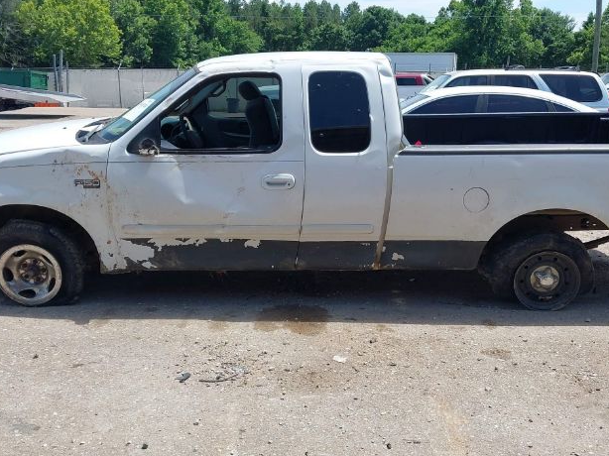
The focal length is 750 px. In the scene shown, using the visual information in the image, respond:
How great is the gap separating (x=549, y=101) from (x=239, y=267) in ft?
24.8

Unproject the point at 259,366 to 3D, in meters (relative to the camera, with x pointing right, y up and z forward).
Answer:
(-0.29, -0.89, 4.88)

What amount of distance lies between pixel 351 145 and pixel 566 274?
202cm

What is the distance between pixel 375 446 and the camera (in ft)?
13.0

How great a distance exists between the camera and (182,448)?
3.94 m

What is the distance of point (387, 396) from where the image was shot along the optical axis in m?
4.51

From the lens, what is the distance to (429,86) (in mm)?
15477

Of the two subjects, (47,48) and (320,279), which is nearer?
(320,279)

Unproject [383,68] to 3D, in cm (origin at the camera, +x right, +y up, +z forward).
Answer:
(61, 122, 571)

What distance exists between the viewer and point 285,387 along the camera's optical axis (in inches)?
182

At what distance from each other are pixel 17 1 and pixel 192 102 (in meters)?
66.6

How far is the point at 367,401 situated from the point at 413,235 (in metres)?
1.63

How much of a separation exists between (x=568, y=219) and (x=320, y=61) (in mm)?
2331

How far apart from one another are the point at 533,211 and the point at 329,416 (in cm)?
237

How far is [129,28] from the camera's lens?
72.9 m

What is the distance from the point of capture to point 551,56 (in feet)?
254

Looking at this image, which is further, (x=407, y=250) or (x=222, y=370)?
(x=407, y=250)

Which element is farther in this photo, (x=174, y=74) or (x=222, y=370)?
(x=174, y=74)

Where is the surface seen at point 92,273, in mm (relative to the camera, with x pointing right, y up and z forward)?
(-1821, -386, 6543)

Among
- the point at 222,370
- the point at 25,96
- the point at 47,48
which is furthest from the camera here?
the point at 47,48

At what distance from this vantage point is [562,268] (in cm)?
588

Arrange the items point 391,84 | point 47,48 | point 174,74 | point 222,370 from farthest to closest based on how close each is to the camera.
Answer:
point 47,48
point 174,74
point 391,84
point 222,370

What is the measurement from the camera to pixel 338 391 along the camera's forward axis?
4.57 meters
